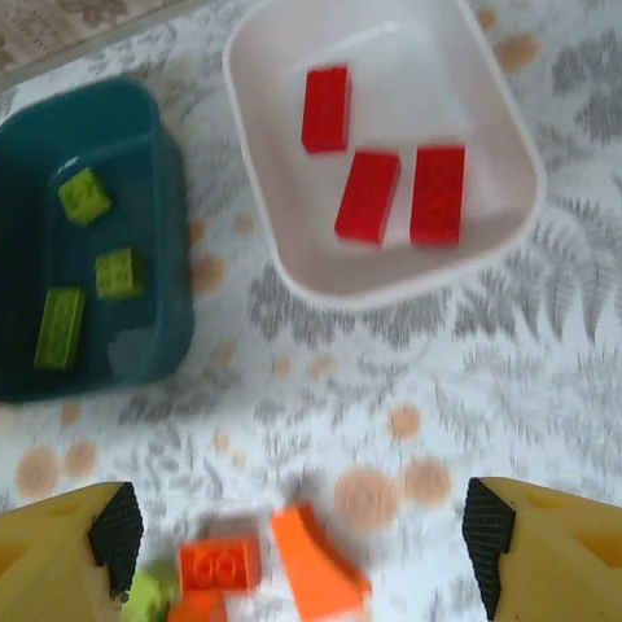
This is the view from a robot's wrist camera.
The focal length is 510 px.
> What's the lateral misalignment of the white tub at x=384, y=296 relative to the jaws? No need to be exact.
Right 2 in.
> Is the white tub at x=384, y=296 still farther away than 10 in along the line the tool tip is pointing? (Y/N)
N.
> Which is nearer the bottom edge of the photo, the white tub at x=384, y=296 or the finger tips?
The finger tips.
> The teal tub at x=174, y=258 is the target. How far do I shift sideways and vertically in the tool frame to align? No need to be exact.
Left 3 in, down 2 in.
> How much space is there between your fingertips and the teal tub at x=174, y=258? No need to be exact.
11 in.
